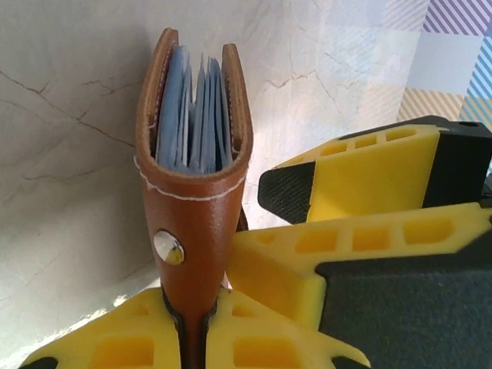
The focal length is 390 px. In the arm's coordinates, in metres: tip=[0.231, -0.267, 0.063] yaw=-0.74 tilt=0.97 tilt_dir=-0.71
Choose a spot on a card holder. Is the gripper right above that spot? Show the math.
Card holder: pixel (192, 210)
Spot straight below the gripper: (63, 248)
Gap right in the picture: about -0.012 m, after correcting for the viewing angle (in raw pixels, the point is right of the landing spot)
Gap up in the picture: about 0.037 m
Picture right, in the arm's axes = (cos(yaw), sin(yaw)) = (cos(-0.74), sin(-0.74)) = (0.738, -0.674)
Picture up, in the arm's axes = (-sin(yaw), cos(yaw)) = (0.674, 0.738)
Move = gap right * picture right + gap up * picture up = -0.012 * (0.738, -0.674) + 0.037 * (0.674, 0.738) = (0.016, 0.035) m
Goal = tip + move = (0.231, -0.267) + (0.016, 0.035) = (0.247, -0.232) m
Distance to move = sqrt(0.016^2 + 0.035^2) = 0.038 m
Lined up (within 0.02 m)? 0.038 >= 0.02, so no
